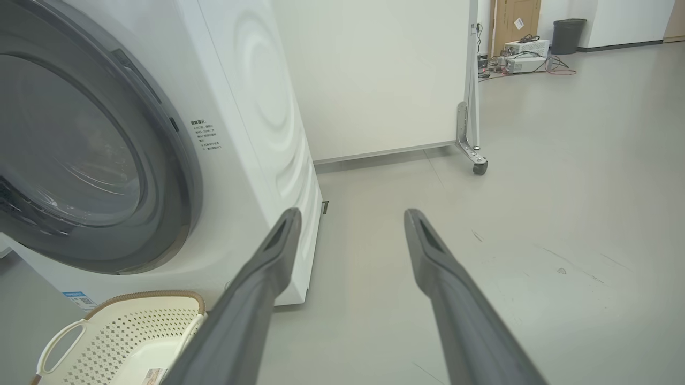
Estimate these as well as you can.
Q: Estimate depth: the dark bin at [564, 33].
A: 244.5 centimeters
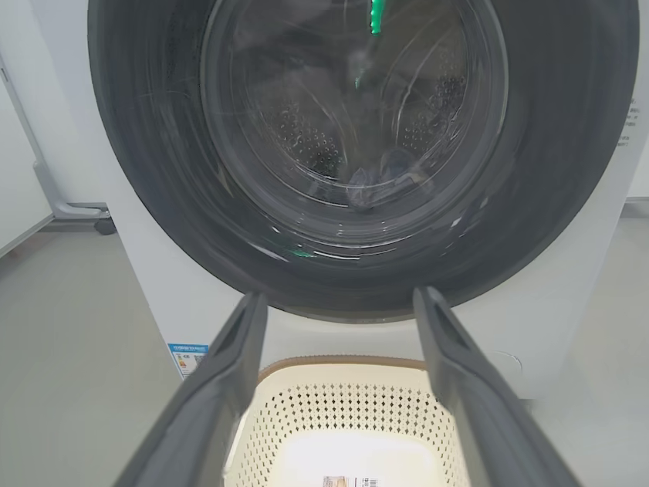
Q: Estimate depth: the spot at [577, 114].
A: 31.9 centimeters
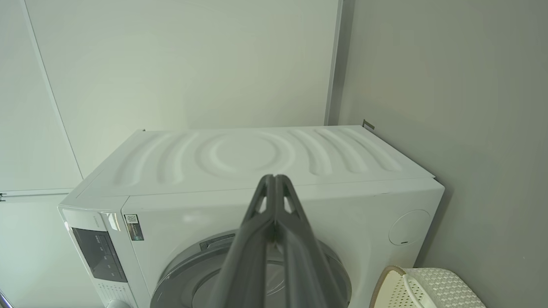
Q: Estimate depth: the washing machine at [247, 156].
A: 68.1 centimeters
